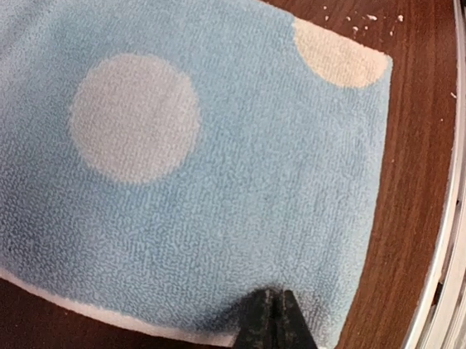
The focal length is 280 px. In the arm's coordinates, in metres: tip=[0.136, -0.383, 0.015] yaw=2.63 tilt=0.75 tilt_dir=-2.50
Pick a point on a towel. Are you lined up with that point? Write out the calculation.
Towel: at (192, 131)
Going straight down, the gripper lands at: (274, 303)
Offset right in the picture ≈ -0.032 m
Offset up in the picture ≈ 0.059 m
Picture right, in the arm's axes = (cos(yaw), sin(yaw)) = (cos(2.63), sin(2.63)) = (-0.872, 0.490)
Picture up, in the arm's axes = (-sin(yaw), cos(yaw)) = (-0.490, -0.872)
Move = offset right · picture right + offset up · picture up = -0.032 · (-0.872, 0.490) + 0.059 · (-0.490, -0.872) = (-0.001, -0.067) m
Target = tip + move = (0.136, -0.383) + (-0.001, -0.067) = (0.135, -0.450) m
Distance to move = √((-0.001)² + (-0.067)²) = 0.067 m
Lined up (within 0.02 m)? 0.067 ≥ 0.02, so no
